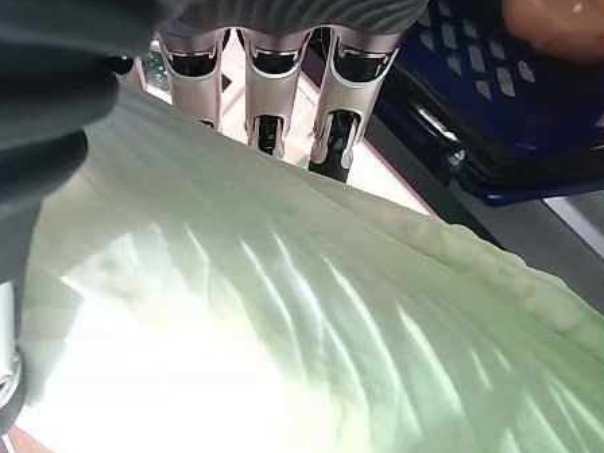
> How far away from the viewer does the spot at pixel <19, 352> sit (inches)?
3.2 in
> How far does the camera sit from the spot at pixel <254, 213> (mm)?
99 mm
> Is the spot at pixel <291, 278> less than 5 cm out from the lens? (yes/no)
No
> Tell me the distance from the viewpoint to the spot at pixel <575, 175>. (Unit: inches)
12.1 in
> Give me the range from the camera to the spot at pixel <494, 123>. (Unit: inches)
13.4 in
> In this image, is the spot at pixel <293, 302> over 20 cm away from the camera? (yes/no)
No
